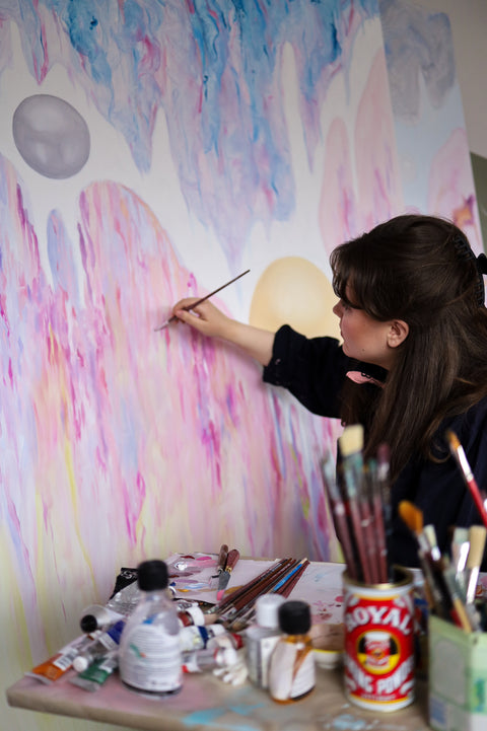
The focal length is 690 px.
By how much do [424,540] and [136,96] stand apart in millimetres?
1029

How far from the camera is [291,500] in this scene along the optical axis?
1.63 metres

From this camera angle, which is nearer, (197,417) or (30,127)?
(30,127)

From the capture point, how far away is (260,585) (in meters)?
0.99

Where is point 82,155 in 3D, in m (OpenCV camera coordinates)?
(-0.29, -0.38, 1.23)

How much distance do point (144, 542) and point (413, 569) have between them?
51cm

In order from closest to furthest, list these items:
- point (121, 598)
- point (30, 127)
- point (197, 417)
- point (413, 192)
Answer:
point (121, 598) < point (30, 127) < point (197, 417) < point (413, 192)

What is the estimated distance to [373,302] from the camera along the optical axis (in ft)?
3.91

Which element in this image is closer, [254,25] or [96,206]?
[96,206]

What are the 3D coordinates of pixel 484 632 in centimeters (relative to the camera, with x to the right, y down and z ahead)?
(22, 25, 64)

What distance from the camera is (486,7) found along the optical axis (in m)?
2.39

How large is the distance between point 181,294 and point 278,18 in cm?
75

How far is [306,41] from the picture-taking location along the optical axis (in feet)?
5.60

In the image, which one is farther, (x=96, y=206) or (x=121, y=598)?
(x=96, y=206)

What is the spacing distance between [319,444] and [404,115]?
1.02 metres

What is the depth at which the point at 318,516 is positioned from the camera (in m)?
1.70

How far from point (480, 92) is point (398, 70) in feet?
1.89

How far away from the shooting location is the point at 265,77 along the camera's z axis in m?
1.60

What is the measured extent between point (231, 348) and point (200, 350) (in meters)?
0.09

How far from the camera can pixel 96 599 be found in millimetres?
1210

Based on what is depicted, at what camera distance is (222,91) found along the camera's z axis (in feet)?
4.91

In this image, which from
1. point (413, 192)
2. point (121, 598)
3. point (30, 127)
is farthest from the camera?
point (413, 192)

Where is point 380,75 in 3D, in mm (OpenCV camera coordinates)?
(385, -813, 1929)
